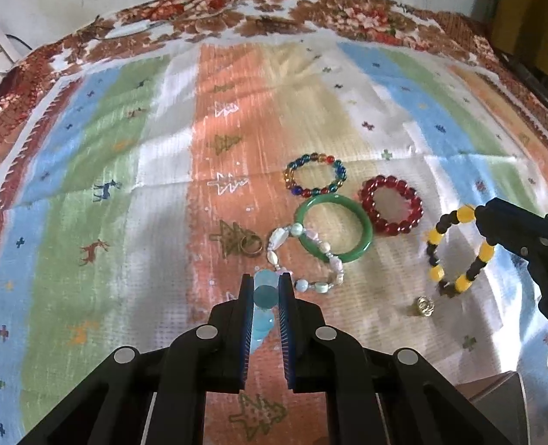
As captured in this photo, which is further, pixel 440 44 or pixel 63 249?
pixel 440 44

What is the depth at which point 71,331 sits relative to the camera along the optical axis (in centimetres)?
17.0

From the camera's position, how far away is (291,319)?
0.278 ft

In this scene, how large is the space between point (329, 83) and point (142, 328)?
1.406 feet

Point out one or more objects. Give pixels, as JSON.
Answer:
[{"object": "yellow-black bracelet", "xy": [457, 251]}]

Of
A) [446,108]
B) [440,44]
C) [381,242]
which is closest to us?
[381,242]

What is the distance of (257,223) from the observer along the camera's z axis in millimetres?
245

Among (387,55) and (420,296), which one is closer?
(420,296)

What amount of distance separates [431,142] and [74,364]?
48.7 cm

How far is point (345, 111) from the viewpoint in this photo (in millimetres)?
346

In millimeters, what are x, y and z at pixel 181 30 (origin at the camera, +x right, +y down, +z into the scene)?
(-244, -514, 544)

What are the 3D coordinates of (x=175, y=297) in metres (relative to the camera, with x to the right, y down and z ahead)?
(-0.079, 0.061, 0.198)

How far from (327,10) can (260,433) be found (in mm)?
941

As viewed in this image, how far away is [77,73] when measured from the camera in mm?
451

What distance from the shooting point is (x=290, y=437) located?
0.145 metres

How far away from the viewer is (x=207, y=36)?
20.57 inches

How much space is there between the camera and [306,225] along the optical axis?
0.803ft

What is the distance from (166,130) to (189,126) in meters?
0.032
